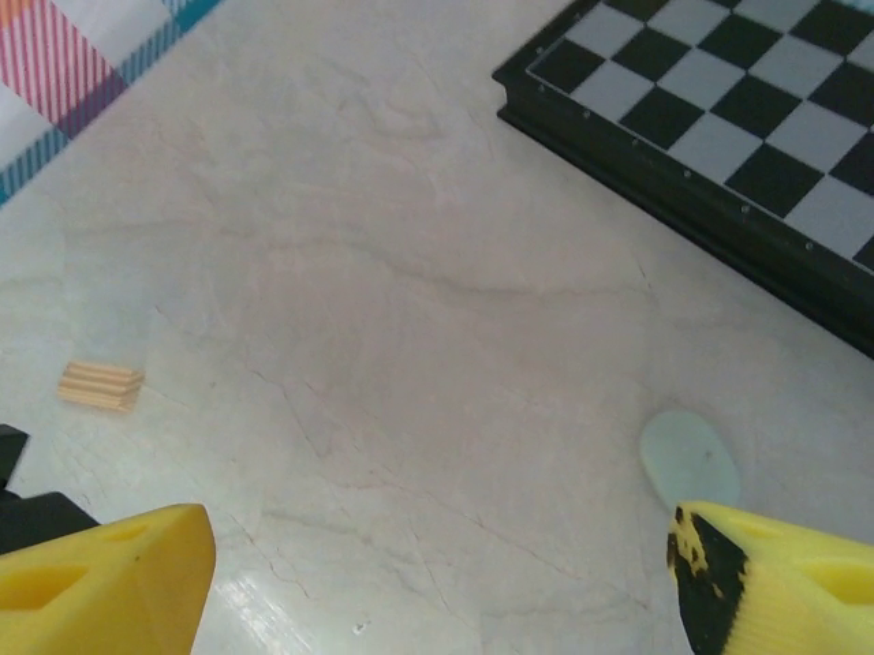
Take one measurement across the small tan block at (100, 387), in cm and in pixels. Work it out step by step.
Actual span ~ 3.2 cm
Endpoints: (97, 407), (104, 364)
Apparent span = sqrt((104 - 97)**2 + (407 - 364)**2) = 44 px
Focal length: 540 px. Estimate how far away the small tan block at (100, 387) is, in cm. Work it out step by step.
Distance from the camera = focal length * actual span / apparent span = 540 * 3.2 / 44 = 39.3 cm
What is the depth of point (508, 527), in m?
0.314
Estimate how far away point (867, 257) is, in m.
0.288
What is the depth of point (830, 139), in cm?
31.7
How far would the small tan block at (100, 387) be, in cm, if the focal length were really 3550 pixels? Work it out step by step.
Distance from the camera = focal length * actual span / apparent span = 3550 * 3.2 / 44 = 258.2 cm
